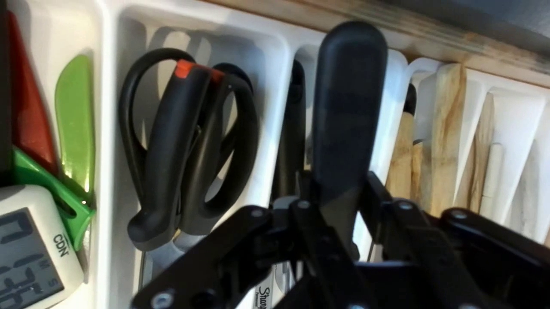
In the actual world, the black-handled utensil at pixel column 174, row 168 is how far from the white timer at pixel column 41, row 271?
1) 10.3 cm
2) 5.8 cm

1

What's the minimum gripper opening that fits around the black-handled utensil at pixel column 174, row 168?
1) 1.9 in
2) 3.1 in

2

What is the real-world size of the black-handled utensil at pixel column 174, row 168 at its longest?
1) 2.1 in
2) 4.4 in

2

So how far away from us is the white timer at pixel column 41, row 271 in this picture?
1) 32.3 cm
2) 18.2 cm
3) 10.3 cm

2

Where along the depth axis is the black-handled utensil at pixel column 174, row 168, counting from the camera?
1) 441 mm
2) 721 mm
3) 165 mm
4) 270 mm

3

